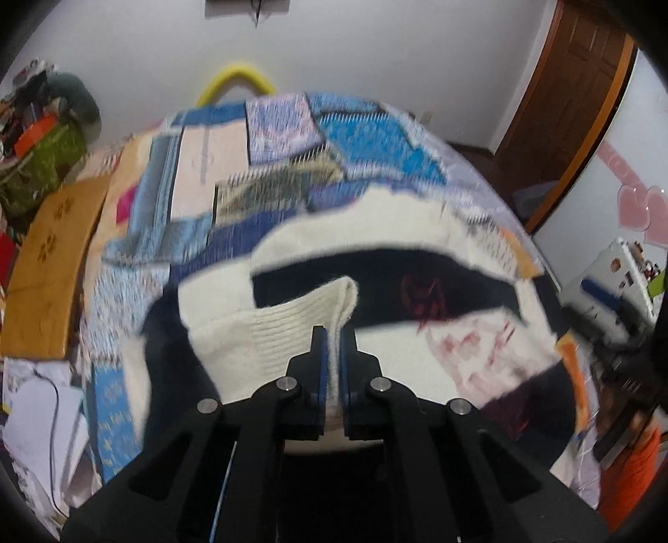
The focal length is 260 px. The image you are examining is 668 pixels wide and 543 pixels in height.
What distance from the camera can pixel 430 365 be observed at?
19.5cm

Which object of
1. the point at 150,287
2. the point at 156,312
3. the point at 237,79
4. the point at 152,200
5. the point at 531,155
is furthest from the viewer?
the point at 531,155

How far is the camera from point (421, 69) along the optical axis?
1218 mm

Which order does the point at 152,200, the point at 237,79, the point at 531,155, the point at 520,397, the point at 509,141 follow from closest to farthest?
the point at 520,397 → the point at 152,200 → the point at 237,79 → the point at 531,155 → the point at 509,141

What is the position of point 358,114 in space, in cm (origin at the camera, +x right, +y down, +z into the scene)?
(6.5, -42.1, 60.2)

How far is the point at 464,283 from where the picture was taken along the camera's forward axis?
11.49 inches

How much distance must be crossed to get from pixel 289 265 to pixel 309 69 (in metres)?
1.390

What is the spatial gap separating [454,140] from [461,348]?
215.2cm

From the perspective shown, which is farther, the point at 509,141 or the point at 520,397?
the point at 509,141

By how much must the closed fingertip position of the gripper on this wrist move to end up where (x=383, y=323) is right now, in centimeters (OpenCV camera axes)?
(4.5, 1.5, 10.0)

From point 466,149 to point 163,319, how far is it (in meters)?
2.396

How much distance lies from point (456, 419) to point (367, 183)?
1.274 ft

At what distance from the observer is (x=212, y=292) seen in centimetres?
24.6

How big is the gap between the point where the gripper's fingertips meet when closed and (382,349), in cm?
9.0

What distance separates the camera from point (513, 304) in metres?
0.348

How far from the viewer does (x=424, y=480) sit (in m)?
0.039

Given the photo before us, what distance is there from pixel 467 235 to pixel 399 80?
144.6cm

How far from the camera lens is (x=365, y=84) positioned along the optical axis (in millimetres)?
1261

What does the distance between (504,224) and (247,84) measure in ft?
4.477

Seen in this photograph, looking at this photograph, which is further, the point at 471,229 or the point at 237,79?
the point at 237,79

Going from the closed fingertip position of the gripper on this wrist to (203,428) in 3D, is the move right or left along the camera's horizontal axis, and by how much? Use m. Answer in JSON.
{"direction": "left", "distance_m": 0.035}

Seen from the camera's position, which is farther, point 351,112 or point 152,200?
point 351,112

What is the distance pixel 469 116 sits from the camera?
1.599m

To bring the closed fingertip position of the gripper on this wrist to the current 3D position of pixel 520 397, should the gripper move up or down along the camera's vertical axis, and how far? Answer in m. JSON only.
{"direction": "down", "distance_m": 0.082}

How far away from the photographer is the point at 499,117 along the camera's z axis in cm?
163.5

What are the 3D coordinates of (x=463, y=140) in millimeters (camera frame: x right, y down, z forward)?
(1103, -1114, 1803)

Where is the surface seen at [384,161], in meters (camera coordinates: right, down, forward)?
(0.105, -0.229, 0.503)
